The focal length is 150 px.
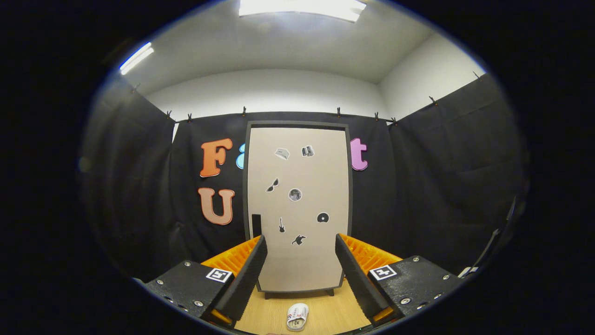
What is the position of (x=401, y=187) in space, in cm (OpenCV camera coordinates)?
(82.6, 12.9, 106.2)

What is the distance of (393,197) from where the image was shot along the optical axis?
1.073m

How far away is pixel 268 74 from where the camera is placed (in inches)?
56.98

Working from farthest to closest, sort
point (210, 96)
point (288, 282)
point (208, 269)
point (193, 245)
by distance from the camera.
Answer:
point (210, 96), point (193, 245), point (288, 282), point (208, 269)

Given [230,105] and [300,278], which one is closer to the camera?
[300,278]

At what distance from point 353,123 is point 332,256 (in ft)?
3.737

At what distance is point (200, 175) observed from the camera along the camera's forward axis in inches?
36.90

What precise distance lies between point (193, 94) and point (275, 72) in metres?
1.039

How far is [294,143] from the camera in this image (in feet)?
1.729

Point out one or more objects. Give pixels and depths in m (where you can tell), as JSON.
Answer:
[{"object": "wooden floor", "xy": [325, 317]}, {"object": "shoe cabinet door", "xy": [297, 204], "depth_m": 0.495}, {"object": "small white shoe", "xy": [297, 317]}]

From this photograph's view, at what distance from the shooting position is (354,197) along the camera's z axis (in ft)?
3.450

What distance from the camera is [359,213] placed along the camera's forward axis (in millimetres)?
1031

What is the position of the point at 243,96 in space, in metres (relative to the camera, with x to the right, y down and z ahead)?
(-0.595, -0.918, 1.301)

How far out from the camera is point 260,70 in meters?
1.449

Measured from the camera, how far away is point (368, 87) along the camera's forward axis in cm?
169.8

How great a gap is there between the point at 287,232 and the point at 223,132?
0.989 m

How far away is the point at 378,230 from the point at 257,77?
7.169ft

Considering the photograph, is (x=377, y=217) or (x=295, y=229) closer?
(x=295, y=229)
